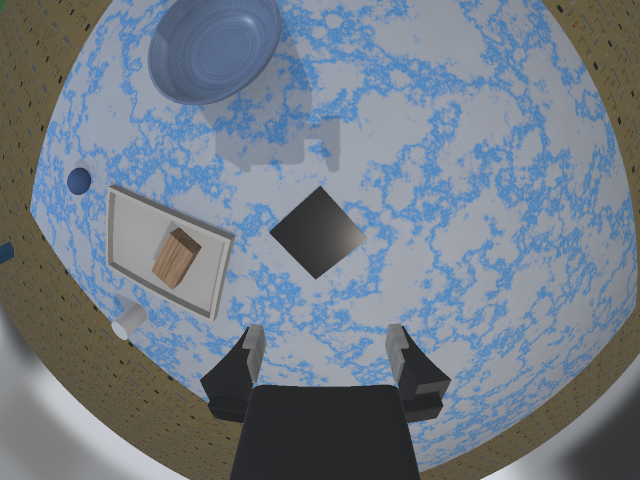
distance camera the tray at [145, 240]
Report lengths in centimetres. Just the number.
28.8
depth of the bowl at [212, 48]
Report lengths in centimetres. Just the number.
20.6
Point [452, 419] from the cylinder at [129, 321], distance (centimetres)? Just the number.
60.6
